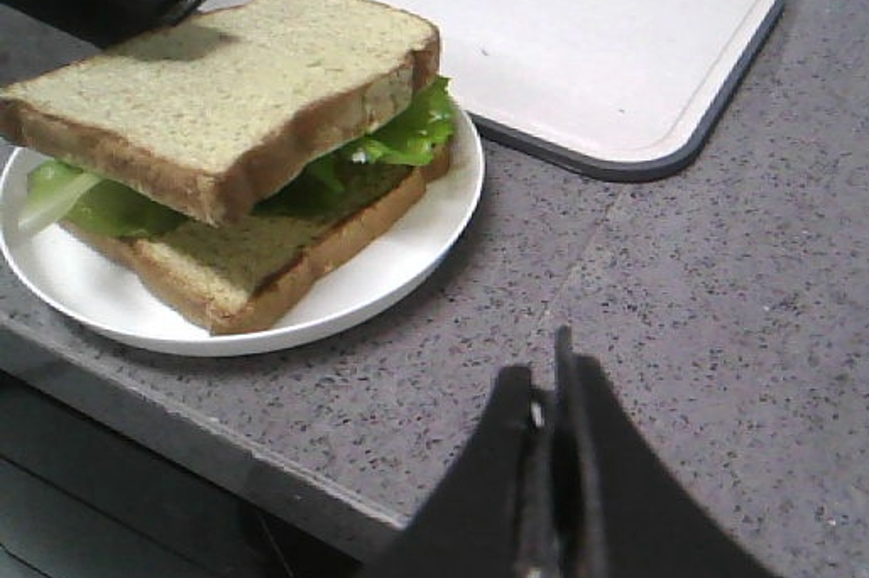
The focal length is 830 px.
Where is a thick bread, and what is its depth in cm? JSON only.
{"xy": [205, 112], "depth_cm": 27.8}
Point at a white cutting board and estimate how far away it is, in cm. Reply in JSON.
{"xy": [599, 41], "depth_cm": 45.5}
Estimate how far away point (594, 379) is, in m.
0.107
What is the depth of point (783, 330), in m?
0.323
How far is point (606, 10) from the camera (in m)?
0.480
